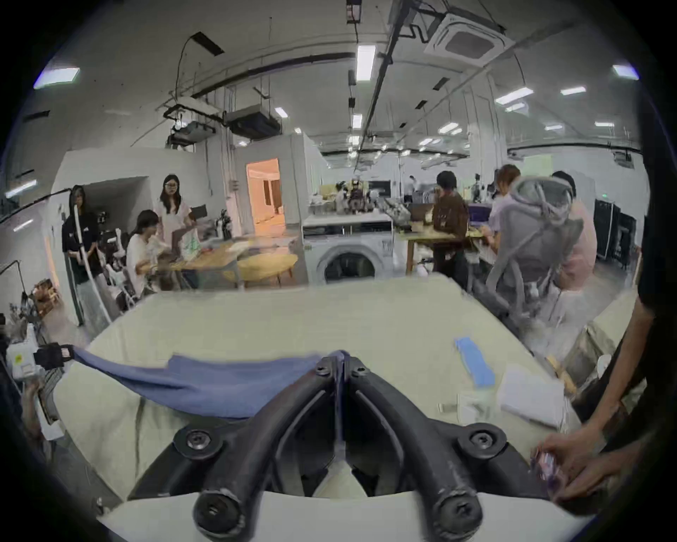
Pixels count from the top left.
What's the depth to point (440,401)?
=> 36.8 centimetres
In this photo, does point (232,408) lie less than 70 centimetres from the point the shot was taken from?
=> yes
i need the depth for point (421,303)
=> 78.2 centimetres
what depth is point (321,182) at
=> 699.7 centimetres
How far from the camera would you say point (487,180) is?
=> 434.4 centimetres
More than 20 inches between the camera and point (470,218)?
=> yes
